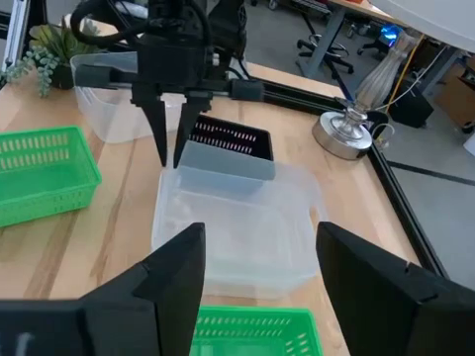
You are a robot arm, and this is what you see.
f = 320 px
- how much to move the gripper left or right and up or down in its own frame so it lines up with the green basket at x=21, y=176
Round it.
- left by 29 centimeters, down by 9 centimeters
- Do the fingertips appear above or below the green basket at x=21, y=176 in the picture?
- below
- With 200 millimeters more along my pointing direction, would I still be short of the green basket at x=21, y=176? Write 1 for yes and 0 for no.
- 1
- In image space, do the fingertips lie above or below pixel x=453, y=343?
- above
